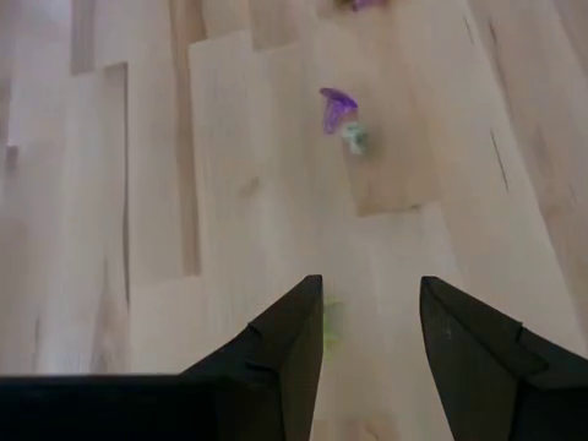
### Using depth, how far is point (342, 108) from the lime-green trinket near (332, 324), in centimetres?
approximately 12.0 cm

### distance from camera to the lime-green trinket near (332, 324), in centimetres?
approximately 19.3 cm

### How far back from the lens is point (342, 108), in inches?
approximately 8.9 in

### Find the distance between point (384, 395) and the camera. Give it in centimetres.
approximately 17.8 cm

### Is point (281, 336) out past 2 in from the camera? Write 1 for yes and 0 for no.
1

